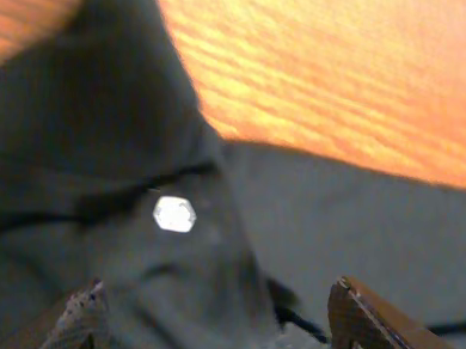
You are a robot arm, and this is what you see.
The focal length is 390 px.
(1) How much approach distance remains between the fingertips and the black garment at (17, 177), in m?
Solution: 0.101 meters
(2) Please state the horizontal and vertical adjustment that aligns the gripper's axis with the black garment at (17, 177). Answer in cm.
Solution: left 10.2 centimeters, down 2.1 centimeters
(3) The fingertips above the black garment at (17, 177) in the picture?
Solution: no
